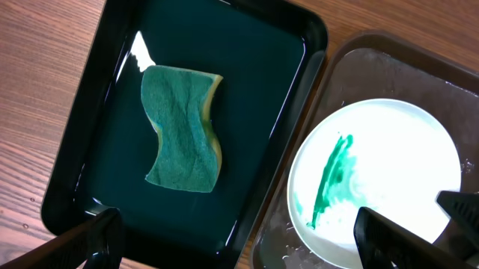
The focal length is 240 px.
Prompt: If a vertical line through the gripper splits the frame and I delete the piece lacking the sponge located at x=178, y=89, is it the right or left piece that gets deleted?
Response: Right

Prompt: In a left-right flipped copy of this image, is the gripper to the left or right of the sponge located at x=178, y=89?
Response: Left

